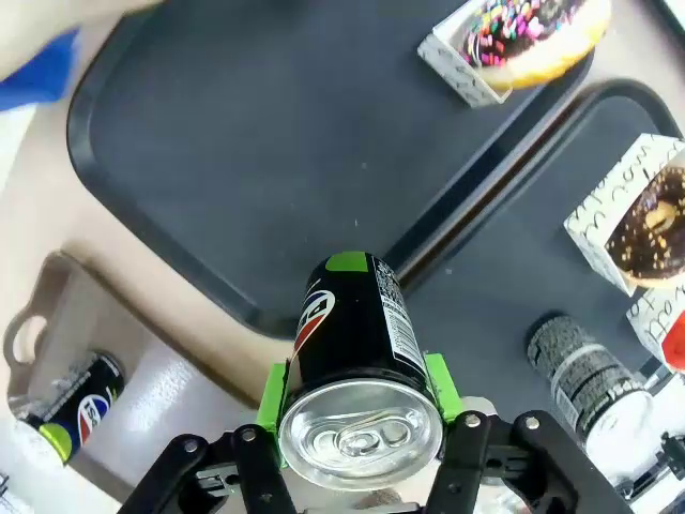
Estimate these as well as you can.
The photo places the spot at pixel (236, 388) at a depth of 11.9 inches.
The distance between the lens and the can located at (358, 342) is 4.7 inches.
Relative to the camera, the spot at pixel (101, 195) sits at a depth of 9.6 inches.
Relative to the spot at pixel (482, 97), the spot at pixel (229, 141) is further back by 1.7 inches.
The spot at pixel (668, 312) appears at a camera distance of 9.2 inches.
